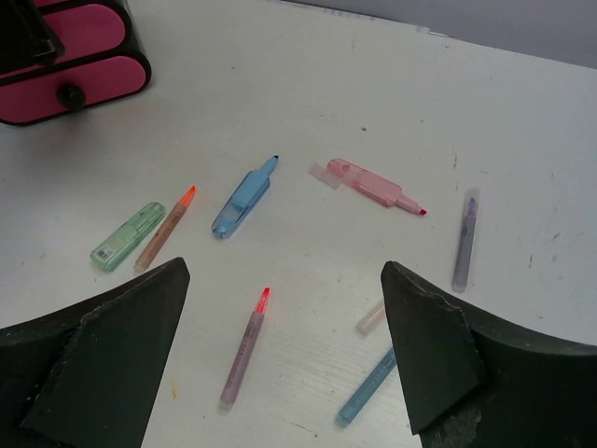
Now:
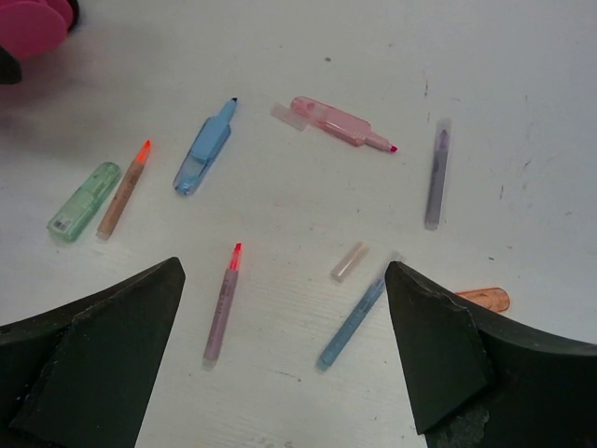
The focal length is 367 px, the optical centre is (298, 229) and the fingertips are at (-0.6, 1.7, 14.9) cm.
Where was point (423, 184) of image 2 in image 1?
[451, 247]
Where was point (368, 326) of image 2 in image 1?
[390, 385]
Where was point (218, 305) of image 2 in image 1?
[241, 347]
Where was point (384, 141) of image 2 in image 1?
[414, 204]
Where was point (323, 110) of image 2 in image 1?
[357, 172]
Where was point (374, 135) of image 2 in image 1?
[404, 198]
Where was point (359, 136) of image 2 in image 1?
[390, 198]
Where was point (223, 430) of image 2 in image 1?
out of view
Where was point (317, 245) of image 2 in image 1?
[344, 296]
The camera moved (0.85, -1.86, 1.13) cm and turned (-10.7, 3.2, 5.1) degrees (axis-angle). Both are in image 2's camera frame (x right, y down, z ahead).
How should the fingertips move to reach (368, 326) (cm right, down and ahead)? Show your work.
In image 1: (390, 385)
Lens distortion: small
Without the rotation = (390, 385) rotated by (10.7, -3.2, -5.1) degrees = (374, 301)
Shift in y = 301 - 326 = -25 px
Pixels from centre = 301 - 229 = 72 px
Depth = (focal length * move down - pixels from centre * move ahead) / shift = (367 * (-1.86) - 72 * 1.13) / (-25) = (-682.62 - 81.36) / (-25) = -763.98 / (-25) = 30.6 cm
Right of the camera = (x - centre x) * depth / focal length = (368 - 298) * 30.6 / 367 = 5.8 cm
Down from the camera = (y - centre y) * depth / focal length = (326 - 229) * 30.6 / 367 = 8.1 cm
From the fingertips = (right, down, depth) - fingertips = (5.8, 8.1, 30.6) - (-0.6, 1.7, 14.9) = (6.4, 6.4, 15.7) cm
Between the fingers? no
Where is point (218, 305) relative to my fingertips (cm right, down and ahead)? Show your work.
In image 1: (241, 347)
Lens distortion: small
Without the rotation = (241, 347) rotated by (10.7, -3.2, -5.1) degrees = (230, 281)
Shift in y = 281 - 305 = -24 px
Pixels from centre = 281 - 229 = 52 px
Depth = (focal length * move down - pixels from centre * move ahead) / shift = (367 * (-1.86) - 52 * 1.13) / (-24) = (-682.62 - 58.76) / (-24) = -741.38 / (-24) = 30.9 cm
Right of the camera = (x - centre x) * depth / focal length = (218 - 298) * 30.9 / 367 = -6.7 cm
Down from the camera = (y - centre y) * depth / focal length = (305 - 229) * 30.9 / 367 = 6.4 cm
From the fingertips = (right, down, depth) - fingertips = (-6.7, 6.4, 30.9) - (-0.6, 1.7, 14.9) = (-6.1, 4.7, 16.0) cm
Between the fingers? no
